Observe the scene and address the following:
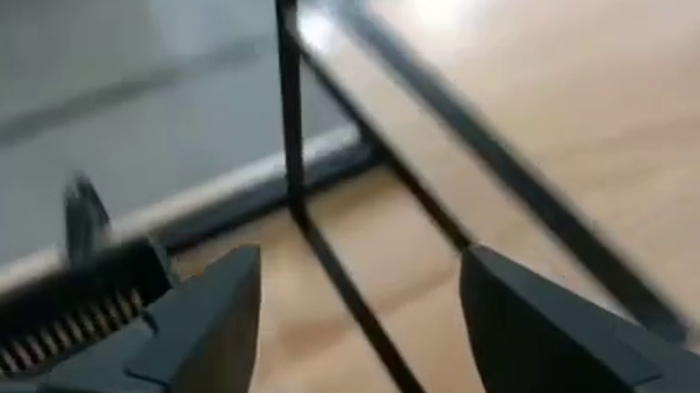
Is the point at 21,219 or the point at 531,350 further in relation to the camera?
the point at 21,219

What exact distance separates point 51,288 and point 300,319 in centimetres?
13.6

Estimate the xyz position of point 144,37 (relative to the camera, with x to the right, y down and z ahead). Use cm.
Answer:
(-67.7, -52.4, 178.7)

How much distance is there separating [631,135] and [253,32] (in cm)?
173.9

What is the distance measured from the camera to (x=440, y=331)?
1.020ft

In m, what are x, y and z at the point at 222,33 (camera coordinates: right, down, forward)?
(-0.419, -0.534, 1.799)

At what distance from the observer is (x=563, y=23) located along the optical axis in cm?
24.3

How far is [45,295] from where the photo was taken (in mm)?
293

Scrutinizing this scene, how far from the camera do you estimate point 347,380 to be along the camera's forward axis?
293mm

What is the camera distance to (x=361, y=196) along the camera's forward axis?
14.63 inches

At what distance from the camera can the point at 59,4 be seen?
1.924 metres

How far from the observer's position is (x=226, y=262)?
3.73 inches

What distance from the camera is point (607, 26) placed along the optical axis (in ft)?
0.788

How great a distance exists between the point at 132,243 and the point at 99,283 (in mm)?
28

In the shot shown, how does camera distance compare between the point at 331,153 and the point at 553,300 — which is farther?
the point at 331,153

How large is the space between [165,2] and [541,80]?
196.5cm

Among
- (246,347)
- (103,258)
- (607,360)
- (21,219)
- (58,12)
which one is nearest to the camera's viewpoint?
(607,360)

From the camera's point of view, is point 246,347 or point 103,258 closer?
point 246,347

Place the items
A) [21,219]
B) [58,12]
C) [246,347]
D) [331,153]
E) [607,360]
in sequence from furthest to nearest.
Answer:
[58,12] → [21,219] → [331,153] → [246,347] → [607,360]

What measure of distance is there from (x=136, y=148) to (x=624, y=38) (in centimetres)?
141.1

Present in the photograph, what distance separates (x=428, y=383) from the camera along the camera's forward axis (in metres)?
0.292

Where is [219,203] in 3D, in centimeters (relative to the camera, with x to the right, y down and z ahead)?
(-8.7, 0.4, 36.7)

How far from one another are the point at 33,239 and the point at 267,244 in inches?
45.71
